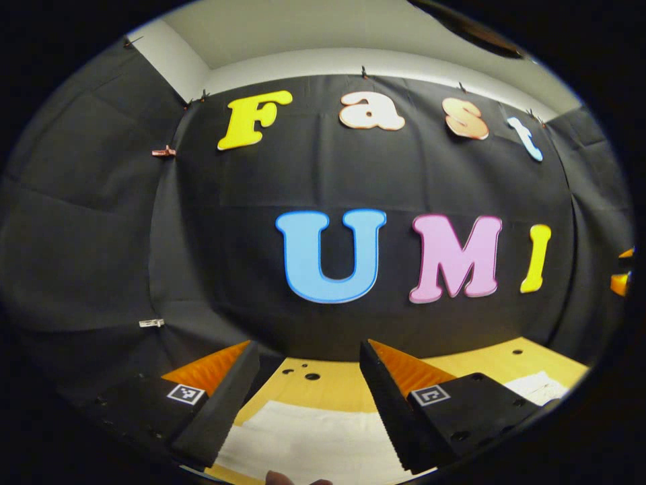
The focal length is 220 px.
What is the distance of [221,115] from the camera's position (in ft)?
2.043

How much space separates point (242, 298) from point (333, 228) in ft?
1.311

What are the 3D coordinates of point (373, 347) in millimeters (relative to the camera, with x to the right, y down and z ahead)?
(33, 77, 122)

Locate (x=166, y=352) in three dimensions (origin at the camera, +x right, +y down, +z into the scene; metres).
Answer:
(-0.628, 0.507, 0.589)

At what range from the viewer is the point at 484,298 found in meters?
0.611

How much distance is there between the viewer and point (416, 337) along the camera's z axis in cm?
67.0

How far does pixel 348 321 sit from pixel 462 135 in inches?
33.58

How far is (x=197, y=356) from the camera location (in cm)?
62.7

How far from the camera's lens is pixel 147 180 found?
1.772 feet

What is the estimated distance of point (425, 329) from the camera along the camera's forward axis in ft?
2.165

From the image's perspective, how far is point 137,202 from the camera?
1.659 feet

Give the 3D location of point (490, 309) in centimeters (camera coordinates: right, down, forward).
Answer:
(66.4, 29.1, 61.5)

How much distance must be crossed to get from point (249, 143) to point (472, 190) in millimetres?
774

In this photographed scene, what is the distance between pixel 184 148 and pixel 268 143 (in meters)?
0.355

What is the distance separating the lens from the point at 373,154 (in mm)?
598

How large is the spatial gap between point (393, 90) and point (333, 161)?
1.460 ft

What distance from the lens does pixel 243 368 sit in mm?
99

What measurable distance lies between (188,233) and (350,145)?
625 millimetres
